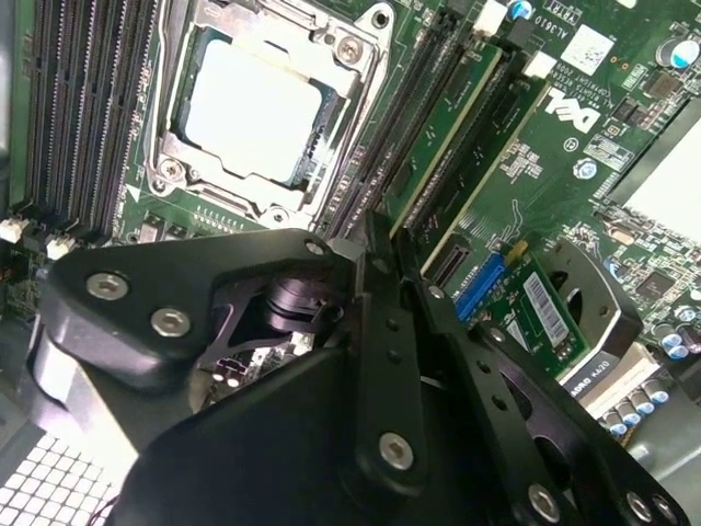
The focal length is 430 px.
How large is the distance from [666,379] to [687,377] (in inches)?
0.44

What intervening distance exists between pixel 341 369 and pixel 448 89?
0.111 meters

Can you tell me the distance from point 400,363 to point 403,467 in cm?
2.4

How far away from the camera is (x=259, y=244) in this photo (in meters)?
0.103

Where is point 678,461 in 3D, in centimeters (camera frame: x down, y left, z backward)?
(9.5, -15.5, -20.2)

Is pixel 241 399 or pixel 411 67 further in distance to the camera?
pixel 411 67

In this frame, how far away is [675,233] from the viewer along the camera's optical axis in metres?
0.173

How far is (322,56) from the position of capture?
0.478ft

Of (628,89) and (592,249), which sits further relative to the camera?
(592,249)

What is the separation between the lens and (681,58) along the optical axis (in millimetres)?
135

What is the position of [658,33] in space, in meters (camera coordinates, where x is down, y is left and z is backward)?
(-0.074, -0.100, -0.139)

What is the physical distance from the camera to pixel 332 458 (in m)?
0.065

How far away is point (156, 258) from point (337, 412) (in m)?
0.044

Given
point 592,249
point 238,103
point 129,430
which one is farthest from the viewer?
point 592,249

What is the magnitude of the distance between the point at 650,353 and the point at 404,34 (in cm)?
17.9

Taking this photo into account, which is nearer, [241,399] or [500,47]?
[241,399]

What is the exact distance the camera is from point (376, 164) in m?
0.168

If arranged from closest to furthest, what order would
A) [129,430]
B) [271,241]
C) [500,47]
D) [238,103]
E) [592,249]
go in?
[129,430] < [271,241] < [500,47] < [238,103] < [592,249]

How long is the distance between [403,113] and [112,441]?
0.135 meters

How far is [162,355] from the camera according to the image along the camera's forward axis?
0.212ft

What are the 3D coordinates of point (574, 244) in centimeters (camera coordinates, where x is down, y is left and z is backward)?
(-0.5, -7.7, -14.7)

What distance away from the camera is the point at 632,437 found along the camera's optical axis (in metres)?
0.225

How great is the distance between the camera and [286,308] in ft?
0.363
